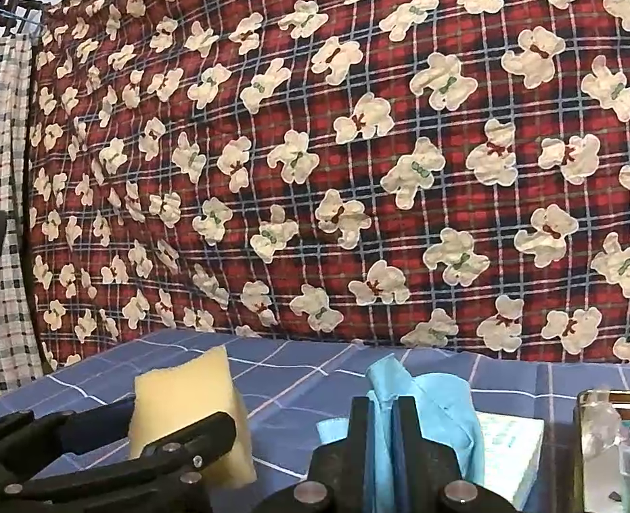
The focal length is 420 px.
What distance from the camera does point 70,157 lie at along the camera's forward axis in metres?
0.828

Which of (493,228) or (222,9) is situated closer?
(493,228)

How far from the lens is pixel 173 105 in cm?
61.4

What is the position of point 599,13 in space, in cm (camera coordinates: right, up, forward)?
(30.4, 29.3, 33.3)

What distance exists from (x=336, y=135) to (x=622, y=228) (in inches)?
14.11

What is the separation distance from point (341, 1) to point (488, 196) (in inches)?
13.19

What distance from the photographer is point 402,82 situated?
17.80 inches

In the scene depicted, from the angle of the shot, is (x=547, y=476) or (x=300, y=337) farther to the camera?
(x=300, y=337)

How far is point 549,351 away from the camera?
1.442 feet

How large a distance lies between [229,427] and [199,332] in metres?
0.537

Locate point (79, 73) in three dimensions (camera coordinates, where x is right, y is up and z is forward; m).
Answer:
(-0.530, 0.409, 0.748)

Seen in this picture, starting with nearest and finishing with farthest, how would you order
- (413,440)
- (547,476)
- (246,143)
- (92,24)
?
(413,440), (547,476), (246,143), (92,24)

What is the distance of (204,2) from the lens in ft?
1.916

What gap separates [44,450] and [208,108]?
53.2cm

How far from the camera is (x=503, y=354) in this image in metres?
0.468

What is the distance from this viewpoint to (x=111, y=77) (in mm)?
687

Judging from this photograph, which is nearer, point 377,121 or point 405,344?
point 377,121

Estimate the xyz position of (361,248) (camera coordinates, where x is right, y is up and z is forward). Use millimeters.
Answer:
(58, 10, 513)

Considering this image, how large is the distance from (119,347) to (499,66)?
666 millimetres

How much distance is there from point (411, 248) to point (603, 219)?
23.3 cm

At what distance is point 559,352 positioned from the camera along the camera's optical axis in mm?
434

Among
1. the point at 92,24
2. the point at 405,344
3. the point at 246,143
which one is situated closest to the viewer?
the point at 405,344

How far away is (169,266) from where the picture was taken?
0.701 meters
